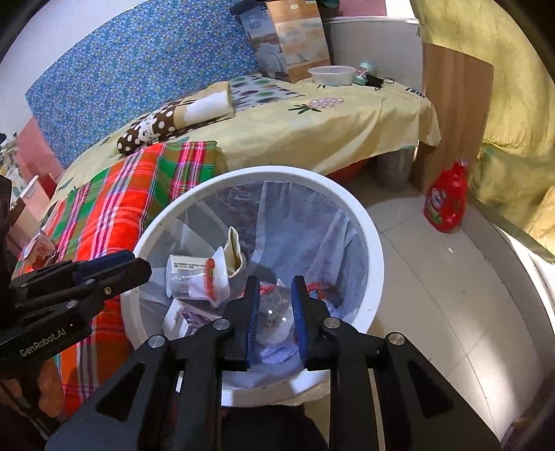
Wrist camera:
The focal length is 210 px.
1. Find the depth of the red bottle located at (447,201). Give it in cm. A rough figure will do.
59 cm
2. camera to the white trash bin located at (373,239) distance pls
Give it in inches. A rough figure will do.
6 in
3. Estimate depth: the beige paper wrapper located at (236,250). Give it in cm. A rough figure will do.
24 cm
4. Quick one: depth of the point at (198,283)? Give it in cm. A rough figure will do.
20 cm
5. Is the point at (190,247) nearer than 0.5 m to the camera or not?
Yep
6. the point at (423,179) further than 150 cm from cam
Nope
